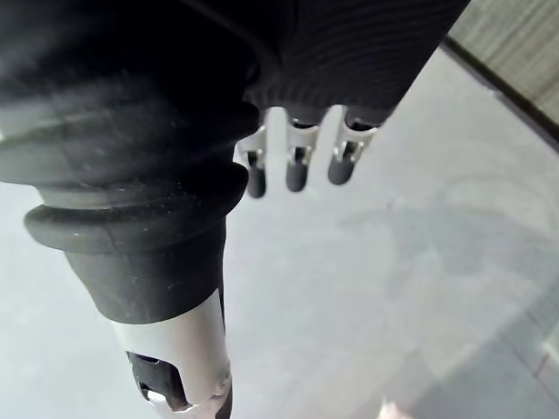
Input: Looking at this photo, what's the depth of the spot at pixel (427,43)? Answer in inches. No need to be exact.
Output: About 3 inches.
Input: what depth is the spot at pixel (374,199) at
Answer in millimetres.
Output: About 334 millimetres.
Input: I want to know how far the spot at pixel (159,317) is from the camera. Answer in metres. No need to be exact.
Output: About 0.06 metres.
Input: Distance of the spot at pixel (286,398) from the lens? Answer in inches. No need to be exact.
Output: About 9 inches.
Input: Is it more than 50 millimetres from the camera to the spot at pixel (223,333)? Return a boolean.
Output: True
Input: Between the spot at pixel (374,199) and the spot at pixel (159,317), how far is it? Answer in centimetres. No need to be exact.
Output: About 31 centimetres.
